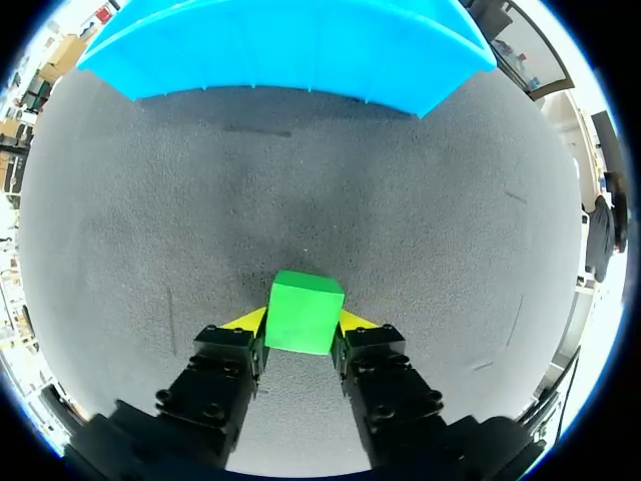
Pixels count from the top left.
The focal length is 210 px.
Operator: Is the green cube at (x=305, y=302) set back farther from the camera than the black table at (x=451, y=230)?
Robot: No.
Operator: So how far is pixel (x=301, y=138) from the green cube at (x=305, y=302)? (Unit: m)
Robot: Approximately 0.079m.
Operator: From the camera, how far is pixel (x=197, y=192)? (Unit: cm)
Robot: Approximately 10.1cm.
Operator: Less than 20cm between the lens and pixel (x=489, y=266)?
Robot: Yes.
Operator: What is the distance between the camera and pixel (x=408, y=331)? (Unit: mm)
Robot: Approximately 107mm.
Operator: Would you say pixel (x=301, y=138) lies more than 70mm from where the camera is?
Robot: Yes.
